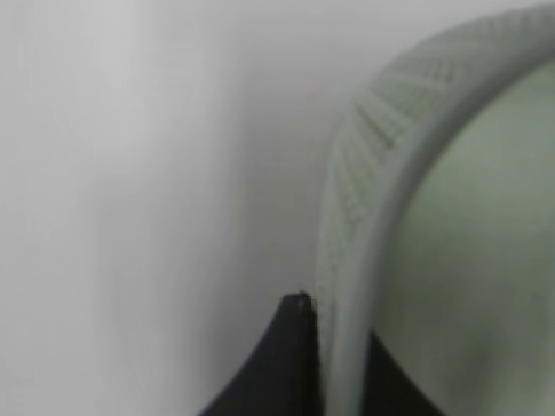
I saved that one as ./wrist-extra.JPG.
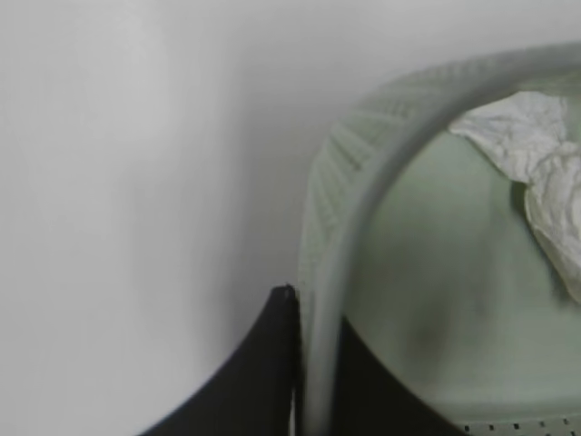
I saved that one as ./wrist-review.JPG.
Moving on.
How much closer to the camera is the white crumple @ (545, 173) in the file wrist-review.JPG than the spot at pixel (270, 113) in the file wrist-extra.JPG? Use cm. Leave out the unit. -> 2.9
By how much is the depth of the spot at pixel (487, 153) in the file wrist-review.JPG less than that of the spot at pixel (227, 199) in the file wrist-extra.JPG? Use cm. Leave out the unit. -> 3.6
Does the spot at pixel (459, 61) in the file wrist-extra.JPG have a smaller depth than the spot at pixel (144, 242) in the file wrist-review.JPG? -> Yes
